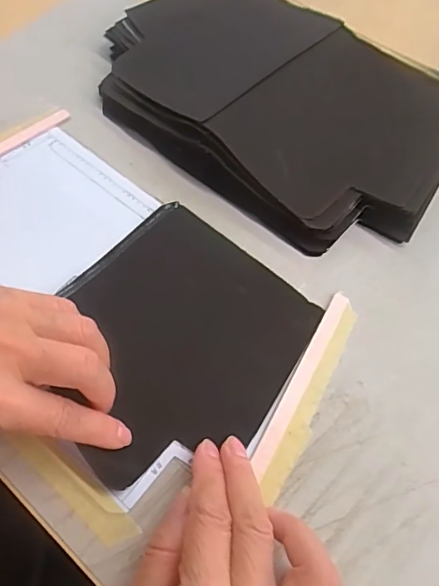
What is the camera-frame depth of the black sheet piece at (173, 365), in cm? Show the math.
Edge pixels: (257, 260), (96, 477)
Real span parallel to the image plane ~ 17.2 cm
Apparent span = sqrt((257 - 96)**2 + (477 - 260)**2) = 270 px
Focal length ~ 480 px
Distance = focal length * real span / apparent span = 480 * 17.2 / 270 = 30.6 cm
